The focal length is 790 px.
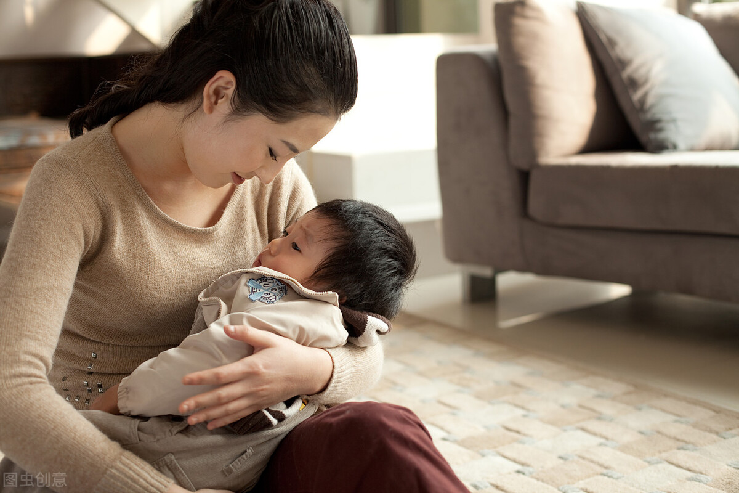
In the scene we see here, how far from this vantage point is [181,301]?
41.9 inches

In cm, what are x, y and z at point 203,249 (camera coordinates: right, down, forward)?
(-23, 0, 109)

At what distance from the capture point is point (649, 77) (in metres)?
2.39

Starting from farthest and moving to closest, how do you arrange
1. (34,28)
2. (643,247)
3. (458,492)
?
(34,28)
(643,247)
(458,492)

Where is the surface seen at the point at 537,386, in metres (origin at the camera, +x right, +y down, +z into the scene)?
(0.42, 0.35, 1.95)

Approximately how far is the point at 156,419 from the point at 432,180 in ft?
7.53

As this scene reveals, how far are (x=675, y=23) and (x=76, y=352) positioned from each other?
2232mm

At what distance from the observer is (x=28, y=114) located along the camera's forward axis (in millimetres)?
3857

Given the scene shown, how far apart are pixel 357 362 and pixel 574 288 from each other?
2021 millimetres

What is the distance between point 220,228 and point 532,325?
1.58 metres

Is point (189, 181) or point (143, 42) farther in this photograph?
point (143, 42)

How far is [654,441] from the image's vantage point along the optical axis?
1607mm

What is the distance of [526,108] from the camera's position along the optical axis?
2.35 metres

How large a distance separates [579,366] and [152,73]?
144cm

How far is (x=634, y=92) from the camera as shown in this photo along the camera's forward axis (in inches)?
93.8

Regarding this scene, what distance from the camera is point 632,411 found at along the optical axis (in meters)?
1.77

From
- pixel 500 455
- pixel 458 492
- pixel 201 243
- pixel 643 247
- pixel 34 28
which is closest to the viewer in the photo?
pixel 458 492

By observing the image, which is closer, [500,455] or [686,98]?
[500,455]

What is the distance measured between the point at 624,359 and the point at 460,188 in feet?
2.54

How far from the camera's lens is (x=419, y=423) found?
0.93 metres

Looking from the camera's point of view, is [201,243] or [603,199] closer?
[201,243]

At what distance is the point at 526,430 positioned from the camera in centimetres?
169

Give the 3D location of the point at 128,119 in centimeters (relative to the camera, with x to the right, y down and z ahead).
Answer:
(-33, -17, 107)
